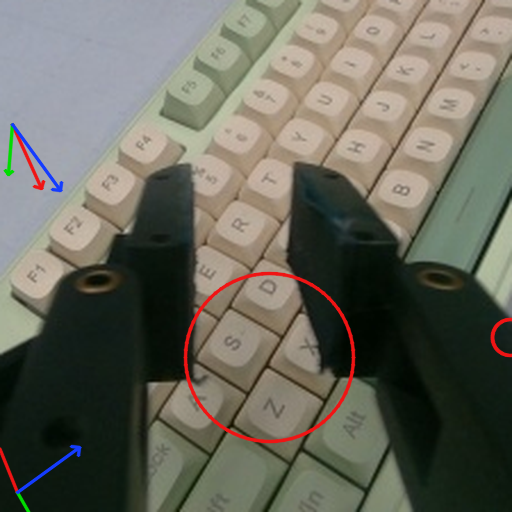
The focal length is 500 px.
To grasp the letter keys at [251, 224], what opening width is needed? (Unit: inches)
0.7 inches.
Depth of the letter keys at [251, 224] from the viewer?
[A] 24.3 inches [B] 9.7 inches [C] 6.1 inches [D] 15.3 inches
C
